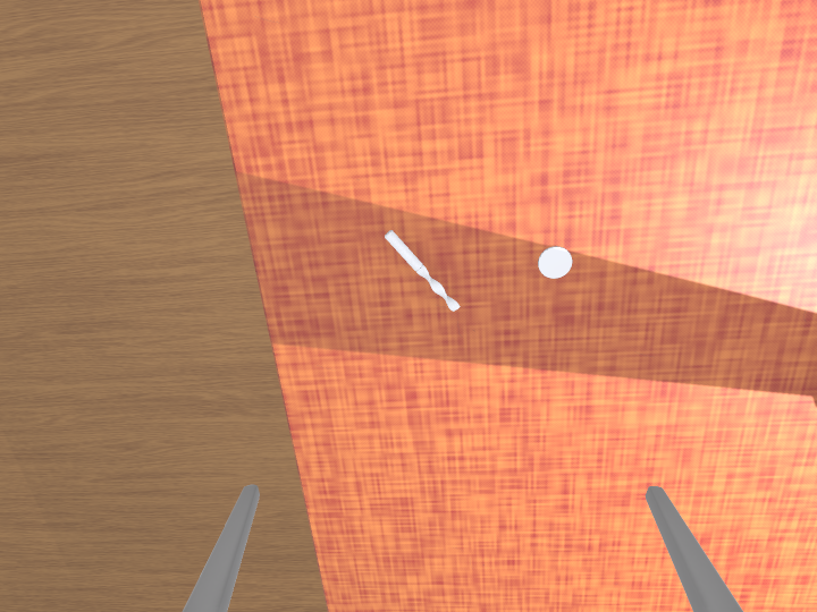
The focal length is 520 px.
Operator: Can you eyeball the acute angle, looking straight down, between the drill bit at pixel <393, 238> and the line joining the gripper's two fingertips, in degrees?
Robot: 49
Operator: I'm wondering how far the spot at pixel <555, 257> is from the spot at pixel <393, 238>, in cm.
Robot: 9.5
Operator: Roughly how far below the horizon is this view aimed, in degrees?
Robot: 66
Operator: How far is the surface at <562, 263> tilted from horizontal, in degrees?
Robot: 0
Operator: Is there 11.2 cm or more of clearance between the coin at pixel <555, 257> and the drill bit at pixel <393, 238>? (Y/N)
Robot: N
